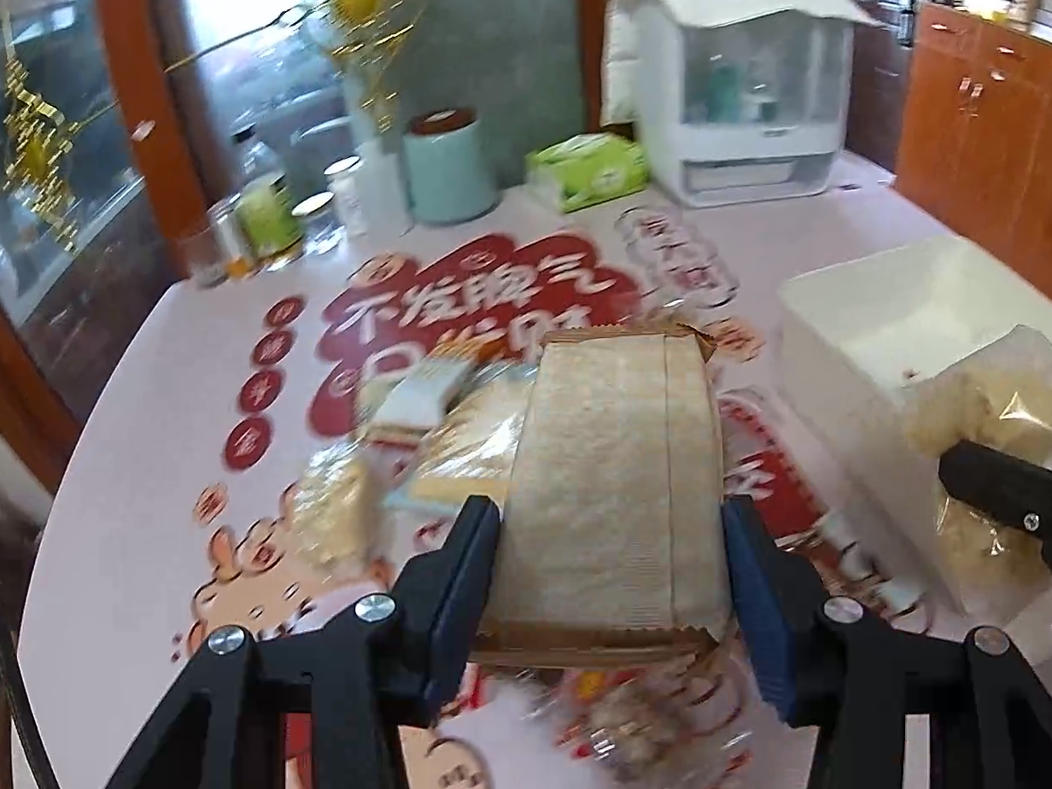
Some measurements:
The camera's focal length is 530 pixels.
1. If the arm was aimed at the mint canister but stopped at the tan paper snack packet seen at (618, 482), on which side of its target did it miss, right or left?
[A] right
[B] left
A
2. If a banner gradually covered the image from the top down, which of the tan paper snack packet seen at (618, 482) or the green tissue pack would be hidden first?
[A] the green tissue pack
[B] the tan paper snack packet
A
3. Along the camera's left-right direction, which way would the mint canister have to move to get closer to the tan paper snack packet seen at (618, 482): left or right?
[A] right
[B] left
A
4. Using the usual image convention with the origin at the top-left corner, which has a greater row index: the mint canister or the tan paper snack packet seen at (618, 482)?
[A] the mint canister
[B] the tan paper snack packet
B
